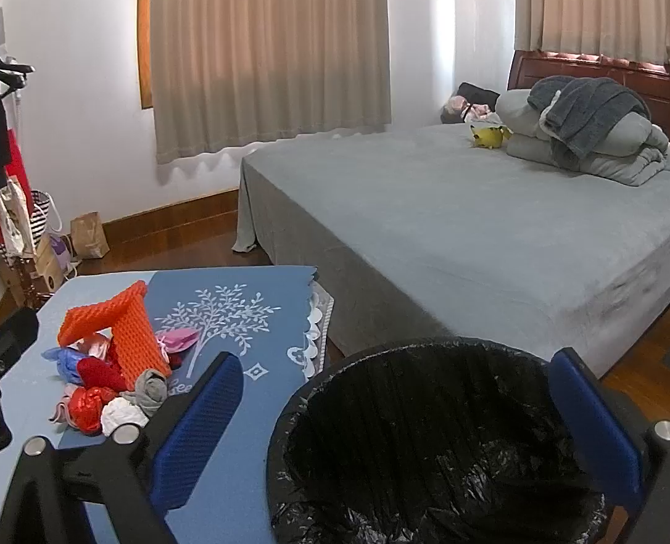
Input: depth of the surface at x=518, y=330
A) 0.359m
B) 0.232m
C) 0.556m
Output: C
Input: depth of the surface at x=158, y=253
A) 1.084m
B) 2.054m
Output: B
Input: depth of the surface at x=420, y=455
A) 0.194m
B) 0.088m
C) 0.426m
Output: C
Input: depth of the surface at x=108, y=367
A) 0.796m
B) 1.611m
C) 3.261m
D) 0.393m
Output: D
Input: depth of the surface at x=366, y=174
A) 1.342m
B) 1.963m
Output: A
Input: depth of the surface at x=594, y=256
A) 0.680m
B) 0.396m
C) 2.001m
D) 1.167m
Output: A
